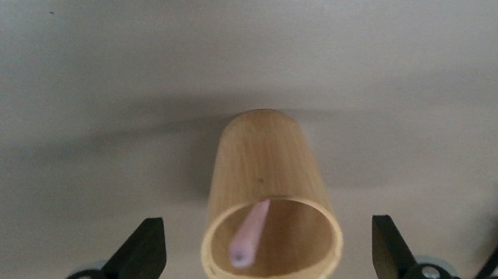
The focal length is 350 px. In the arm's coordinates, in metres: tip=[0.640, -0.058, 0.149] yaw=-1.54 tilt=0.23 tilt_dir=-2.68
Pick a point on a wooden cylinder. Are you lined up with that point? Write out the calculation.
Wooden cylinder: pixel (266, 160)
Going straight down, the gripper lands at: (261, 105)
Offset right in the picture: about 0.001 m
Offset up in the picture: about -0.010 m
Picture right, in the arm's axes = (cos(yaw), sin(yaw)) = (cos(-1.54), sin(-1.54)) = (0.031, -1.000)
Picture up, in the arm's axes = (-sin(yaw), cos(yaw)) = (1.000, 0.031)
Move = offset right * picture right + offset up * picture up = 0.001 * (0.031, -1.000) + (-0.010) * (1.000, 0.031) = (-0.010, -0.001) m
Target = tip + move = (0.640, -0.058) + (-0.010, -0.001) = (0.630, -0.059) m
Length of the move = sqrt((-0.010)^2 + (-0.001)^2) = 0.010 m
Lined up (within 0.02 m)? 0.010 < 0.02, so yes
